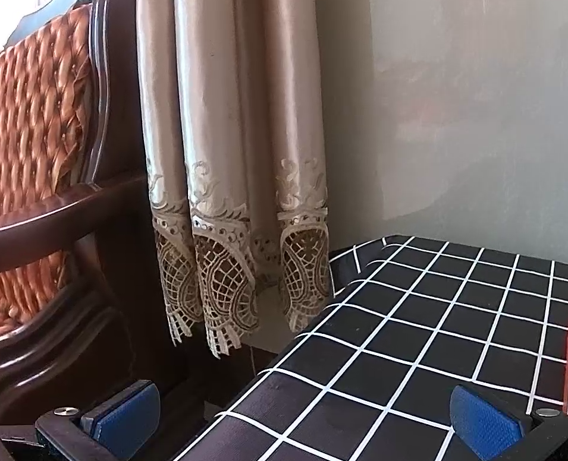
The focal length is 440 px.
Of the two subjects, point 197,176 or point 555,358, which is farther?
point 197,176

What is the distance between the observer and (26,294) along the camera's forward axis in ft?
2.118

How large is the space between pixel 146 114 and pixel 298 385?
13.38 inches

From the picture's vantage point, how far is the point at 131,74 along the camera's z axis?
546 millimetres

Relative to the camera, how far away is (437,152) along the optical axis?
1.575 ft

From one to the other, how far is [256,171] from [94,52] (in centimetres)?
29.3

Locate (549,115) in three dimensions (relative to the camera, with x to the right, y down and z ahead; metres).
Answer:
(0.275, -0.128, 0.397)

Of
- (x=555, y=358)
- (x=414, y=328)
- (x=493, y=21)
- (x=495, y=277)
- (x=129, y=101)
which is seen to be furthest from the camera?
(x=129, y=101)

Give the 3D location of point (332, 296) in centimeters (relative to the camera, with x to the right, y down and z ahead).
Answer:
(6.0, 8.0, 53.9)

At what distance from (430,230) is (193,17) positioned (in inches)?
14.07

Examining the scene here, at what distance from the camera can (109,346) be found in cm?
56.3

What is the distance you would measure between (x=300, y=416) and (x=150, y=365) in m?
0.442

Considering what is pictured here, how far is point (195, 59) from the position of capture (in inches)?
16.64

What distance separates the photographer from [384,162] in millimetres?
519

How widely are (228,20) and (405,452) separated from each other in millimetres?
418

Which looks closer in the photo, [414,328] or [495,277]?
[414,328]

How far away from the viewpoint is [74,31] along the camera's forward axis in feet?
1.820

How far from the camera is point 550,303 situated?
1.036 feet

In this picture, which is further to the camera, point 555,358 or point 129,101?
point 129,101

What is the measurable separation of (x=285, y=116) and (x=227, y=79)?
0.077 metres

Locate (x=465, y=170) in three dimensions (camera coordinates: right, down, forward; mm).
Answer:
(201, -71, 467)

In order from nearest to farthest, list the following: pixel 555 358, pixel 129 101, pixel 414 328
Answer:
pixel 555 358, pixel 414 328, pixel 129 101

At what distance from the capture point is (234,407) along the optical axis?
0.779 feet
